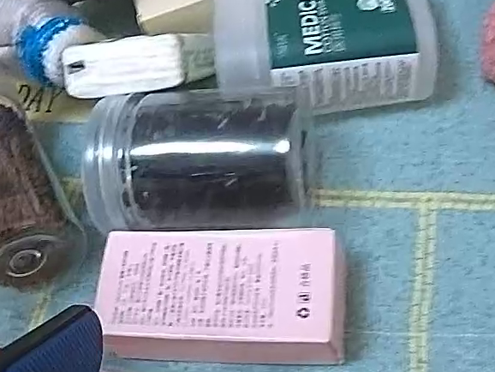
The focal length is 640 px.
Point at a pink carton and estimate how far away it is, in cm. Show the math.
Position in the image: (175, 294)
Edges: (220, 231), (220, 362)
Apparent size = 362 − 231 = 131 px
True size ≈ 4.2 cm
Depth = focal length × true size ÷ apparent size = 640 × 4.2 ÷ 131 = 20.5 cm
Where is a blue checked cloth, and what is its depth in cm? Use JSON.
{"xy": [475, 213], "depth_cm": 22.7}
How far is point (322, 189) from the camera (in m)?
0.239
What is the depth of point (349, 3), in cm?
23.2
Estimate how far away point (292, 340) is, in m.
0.182
